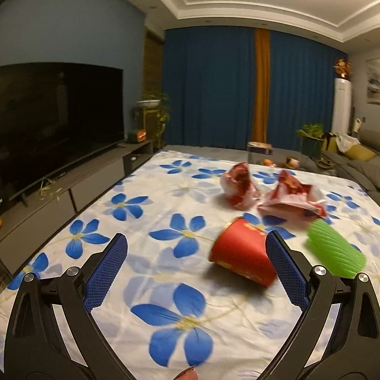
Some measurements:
the floral cloth @ <152, 228> compared to the dark television @ <52, 122>, nearer:
The floral cloth
the spot at pixel <203, 66> depth (from camera):
262 cm
sensor-to-tipped red cup @ <239, 254> distance:
18 cm
the spot at pixel <248, 90> camera depth:
264 cm
the floral cloth @ <152, 228> distance from the tipped red cup @ <239, 254>:
16 cm
straight-line distance the dark television @ <52, 122> to the spot at pixel <203, 66>:
272 cm
the spot at pixel <221, 91> distance from viewpoint:
277 cm
